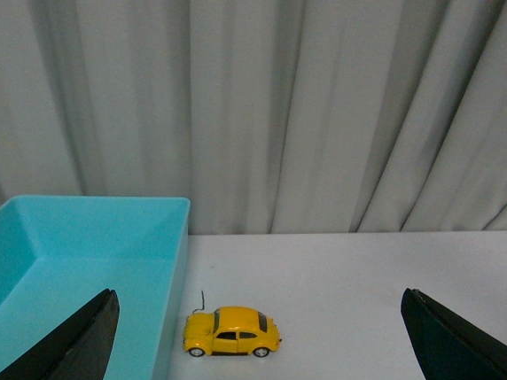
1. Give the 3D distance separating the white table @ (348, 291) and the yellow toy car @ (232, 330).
They're about 19.0 cm apart.
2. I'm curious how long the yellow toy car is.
It's about 10.2 cm long.
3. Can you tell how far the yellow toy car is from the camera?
Around 36.4 cm.
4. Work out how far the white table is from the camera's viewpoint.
Approximately 46.9 cm.
